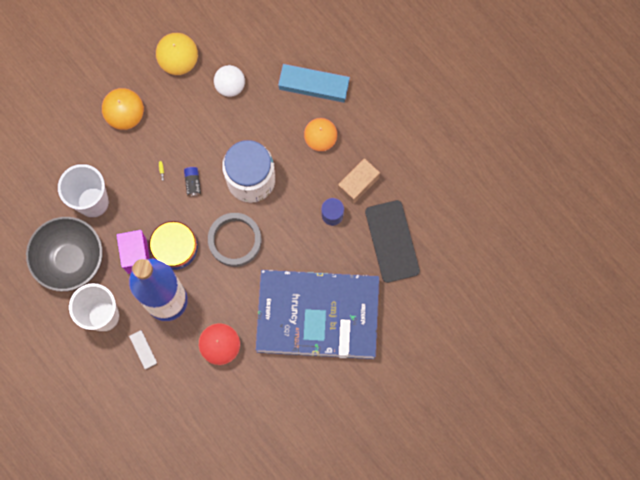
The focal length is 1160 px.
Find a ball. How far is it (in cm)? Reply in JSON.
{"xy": [229, 81], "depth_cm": 213.9}
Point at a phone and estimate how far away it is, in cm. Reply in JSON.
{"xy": [392, 241], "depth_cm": 212.1}
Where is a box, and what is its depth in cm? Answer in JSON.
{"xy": [358, 181], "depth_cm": 211.2}
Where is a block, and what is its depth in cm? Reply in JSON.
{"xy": [132, 249], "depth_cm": 205.9}
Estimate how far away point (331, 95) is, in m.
2.164
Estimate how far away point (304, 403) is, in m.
2.065
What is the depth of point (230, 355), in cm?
203.2
